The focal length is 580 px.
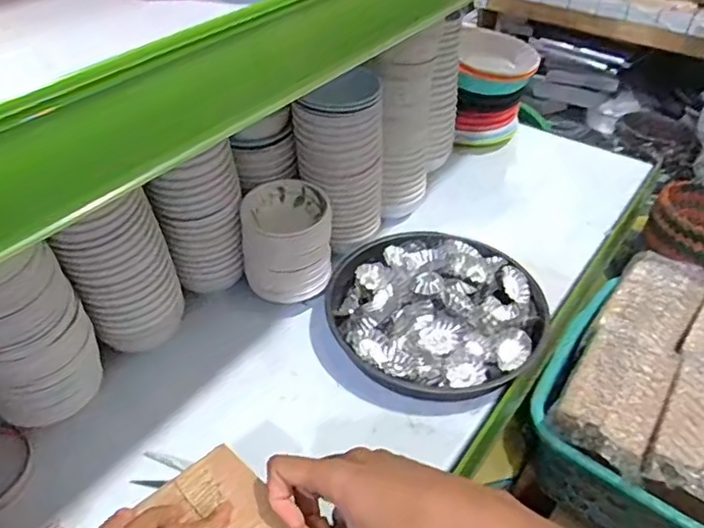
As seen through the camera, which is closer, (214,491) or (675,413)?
(214,491)

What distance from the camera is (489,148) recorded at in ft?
2.899

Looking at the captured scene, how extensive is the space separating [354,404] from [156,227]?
0.237m

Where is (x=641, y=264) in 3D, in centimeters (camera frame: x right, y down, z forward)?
(35.4, 0.1, 71.6)

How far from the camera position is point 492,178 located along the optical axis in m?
0.901

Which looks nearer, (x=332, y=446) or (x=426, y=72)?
(x=332, y=446)

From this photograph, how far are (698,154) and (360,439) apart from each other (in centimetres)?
185.4

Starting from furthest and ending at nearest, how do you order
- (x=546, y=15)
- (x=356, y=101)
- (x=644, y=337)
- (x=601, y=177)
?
1. (x=546, y=15)
2. (x=601, y=177)
3. (x=644, y=337)
4. (x=356, y=101)

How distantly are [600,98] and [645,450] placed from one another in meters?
2.063

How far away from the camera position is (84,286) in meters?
0.491

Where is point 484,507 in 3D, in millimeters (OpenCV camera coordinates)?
(75, 138, 330)

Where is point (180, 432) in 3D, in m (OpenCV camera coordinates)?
(-0.151, 0.149, 0.510)

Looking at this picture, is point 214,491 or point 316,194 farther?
point 316,194

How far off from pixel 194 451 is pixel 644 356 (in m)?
0.458

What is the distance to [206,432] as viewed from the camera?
20.00 inches

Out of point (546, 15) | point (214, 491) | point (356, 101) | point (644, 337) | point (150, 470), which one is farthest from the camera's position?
point (546, 15)

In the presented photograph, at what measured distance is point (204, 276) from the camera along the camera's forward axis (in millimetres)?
594

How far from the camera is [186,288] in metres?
0.592

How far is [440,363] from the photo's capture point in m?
0.533

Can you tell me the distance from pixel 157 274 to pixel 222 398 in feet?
0.424

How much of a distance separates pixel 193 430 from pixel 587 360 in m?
0.404

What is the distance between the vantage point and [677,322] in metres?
0.648

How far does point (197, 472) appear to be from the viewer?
387mm
